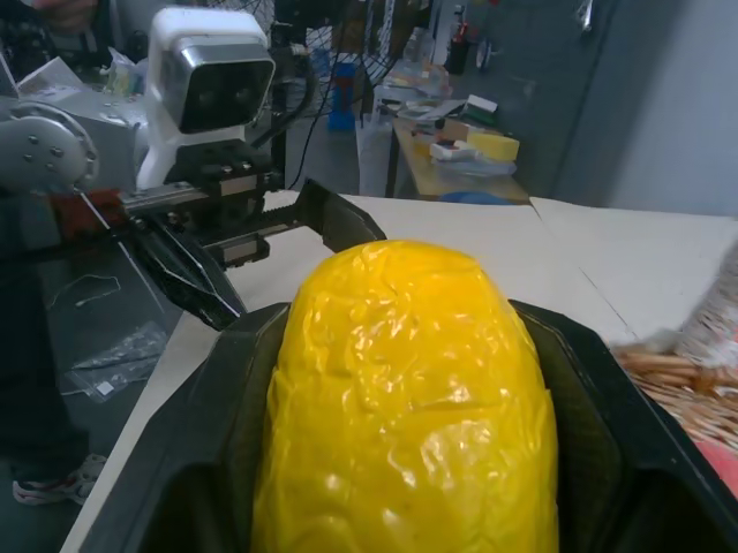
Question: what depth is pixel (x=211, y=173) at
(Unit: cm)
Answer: 19.9 cm

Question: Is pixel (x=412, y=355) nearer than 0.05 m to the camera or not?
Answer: No

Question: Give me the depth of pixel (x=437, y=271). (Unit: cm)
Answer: 7.8 cm

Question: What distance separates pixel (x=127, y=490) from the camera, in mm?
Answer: 55 mm

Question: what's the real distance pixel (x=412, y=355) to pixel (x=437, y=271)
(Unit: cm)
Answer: 1.9 cm

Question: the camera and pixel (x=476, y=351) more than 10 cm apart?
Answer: No

